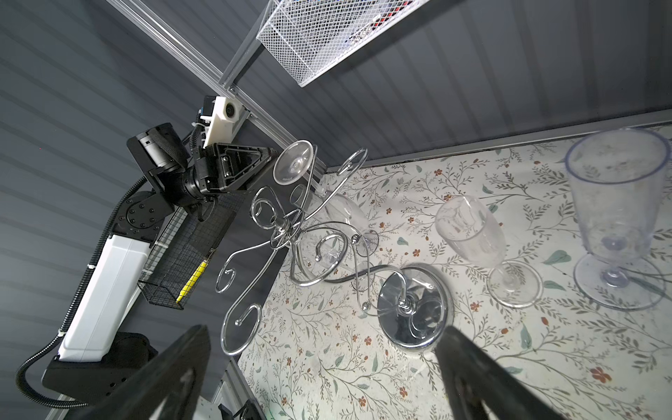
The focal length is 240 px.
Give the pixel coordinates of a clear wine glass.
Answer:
[292,163]

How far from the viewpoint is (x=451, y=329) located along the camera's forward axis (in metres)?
0.092

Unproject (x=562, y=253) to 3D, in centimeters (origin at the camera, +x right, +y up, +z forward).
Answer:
(34.8, -6.6, 34.1)

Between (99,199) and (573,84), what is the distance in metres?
1.028

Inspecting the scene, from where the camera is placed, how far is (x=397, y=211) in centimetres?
60.0

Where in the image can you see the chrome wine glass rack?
[411,305]

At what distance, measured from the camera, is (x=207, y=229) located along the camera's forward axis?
67.1 centimetres

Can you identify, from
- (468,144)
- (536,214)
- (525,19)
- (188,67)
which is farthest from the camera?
(188,67)

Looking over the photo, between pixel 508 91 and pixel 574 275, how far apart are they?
0.988ft

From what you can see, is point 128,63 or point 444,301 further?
point 128,63

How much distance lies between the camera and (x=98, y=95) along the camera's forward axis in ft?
1.999

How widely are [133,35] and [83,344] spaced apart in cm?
72.6

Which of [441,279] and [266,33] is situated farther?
[441,279]

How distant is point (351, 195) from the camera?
0.772m

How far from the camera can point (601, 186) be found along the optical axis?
0.160 meters

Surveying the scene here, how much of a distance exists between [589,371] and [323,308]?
473mm

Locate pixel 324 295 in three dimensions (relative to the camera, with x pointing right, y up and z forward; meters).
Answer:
(0.001, -0.233, 0.645)

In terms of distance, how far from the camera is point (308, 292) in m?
0.696

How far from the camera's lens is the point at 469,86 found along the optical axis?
1.475ft
